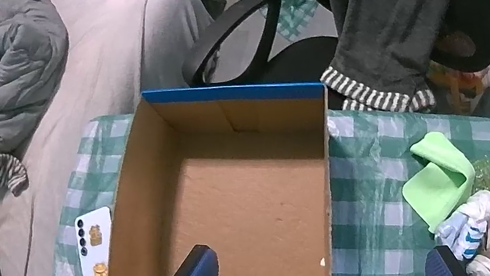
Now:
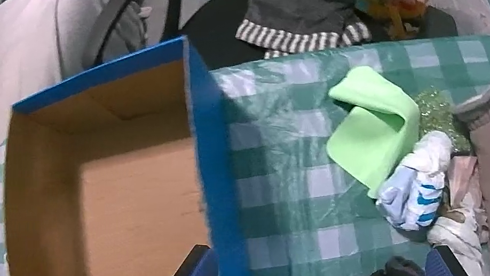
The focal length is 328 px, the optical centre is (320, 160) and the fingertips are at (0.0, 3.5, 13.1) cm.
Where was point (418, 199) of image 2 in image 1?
[466, 237]
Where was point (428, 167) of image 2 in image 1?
[476, 215]
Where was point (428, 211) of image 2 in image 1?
[472, 247]
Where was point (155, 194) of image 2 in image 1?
[253, 200]
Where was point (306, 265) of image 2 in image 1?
out of view
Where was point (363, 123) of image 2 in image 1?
[432, 176]
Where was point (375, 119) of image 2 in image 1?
[443, 174]
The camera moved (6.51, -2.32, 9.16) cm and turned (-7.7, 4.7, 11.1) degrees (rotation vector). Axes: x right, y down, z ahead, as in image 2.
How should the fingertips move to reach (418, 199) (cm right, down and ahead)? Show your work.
Match in image 1: (466, 237)
Lens distortion: too large to triangulate
Estimated depth: about 26.9 cm
Right of the camera: about 8.4 cm
Down from the camera: about 3.3 cm
Offset = (right, down, depth) - fingertips = (8.4, 3.3, 26.9) - (0.0, 3.5, 13.1) = (8.4, -0.2, 13.8) cm
Between the fingers? no
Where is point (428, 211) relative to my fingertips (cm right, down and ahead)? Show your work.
Match in image 1: (472, 247)
Lens distortion: too large to triangulate
Estimated depth: about 27.0 cm
Right of the camera: about 9.4 cm
Down from the camera: about 4.3 cm
Offset = (right, down, depth) - fingertips = (9.4, 4.3, 27.0) - (0.0, 3.5, 13.1) = (9.4, 0.8, 13.9) cm
Between the fingers? no
